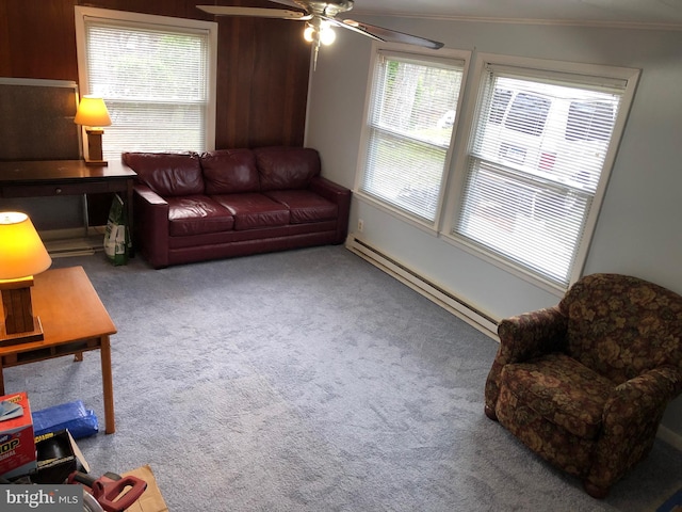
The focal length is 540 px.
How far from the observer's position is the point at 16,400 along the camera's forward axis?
83.0 inches

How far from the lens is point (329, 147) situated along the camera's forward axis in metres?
5.65

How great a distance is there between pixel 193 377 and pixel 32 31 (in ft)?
10.1

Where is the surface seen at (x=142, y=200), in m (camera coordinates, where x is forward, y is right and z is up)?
(4.46, -1.63, 0.46)

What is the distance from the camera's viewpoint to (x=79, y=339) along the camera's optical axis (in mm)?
2424

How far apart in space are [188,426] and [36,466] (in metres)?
0.86

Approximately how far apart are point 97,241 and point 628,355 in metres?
4.25

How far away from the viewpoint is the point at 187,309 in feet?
12.9

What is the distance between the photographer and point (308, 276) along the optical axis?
470 centimetres

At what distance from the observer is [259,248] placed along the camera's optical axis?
4.99 m

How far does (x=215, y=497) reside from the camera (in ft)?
7.89

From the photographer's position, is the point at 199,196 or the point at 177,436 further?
the point at 199,196

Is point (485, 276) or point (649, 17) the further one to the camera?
point (485, 276)

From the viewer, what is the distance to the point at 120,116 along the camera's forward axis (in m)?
4.91

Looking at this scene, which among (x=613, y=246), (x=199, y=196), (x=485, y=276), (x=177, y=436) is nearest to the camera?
(x=177, y=436)

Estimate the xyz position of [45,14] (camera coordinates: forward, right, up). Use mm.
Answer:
(4258, -2312, 1887)

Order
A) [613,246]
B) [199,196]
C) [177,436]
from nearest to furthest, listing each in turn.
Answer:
[177,436] < [613,246] < [199,196]

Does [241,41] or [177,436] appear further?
[241,41]

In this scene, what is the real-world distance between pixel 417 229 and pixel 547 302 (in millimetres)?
1349

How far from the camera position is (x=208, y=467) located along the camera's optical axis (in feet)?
8.41

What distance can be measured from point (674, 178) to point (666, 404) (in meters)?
1.21

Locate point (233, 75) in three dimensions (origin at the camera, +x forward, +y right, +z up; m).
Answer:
(5.29, -1.04, 1.75)

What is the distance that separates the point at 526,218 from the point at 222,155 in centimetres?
291
